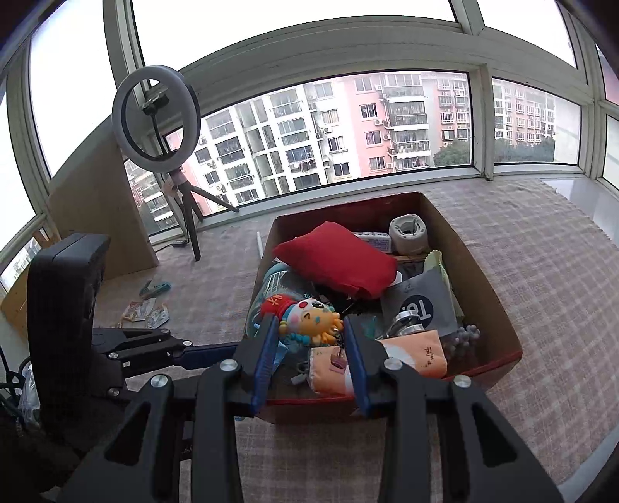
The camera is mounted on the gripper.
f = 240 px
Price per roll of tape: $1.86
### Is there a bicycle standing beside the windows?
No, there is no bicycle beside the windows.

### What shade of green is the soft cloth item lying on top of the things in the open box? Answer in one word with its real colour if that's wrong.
Red

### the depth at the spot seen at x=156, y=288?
46.6 centimeters

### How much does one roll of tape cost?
$1.86 per roll

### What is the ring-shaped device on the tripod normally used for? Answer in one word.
Lighting

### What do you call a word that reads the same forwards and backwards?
A palindrome

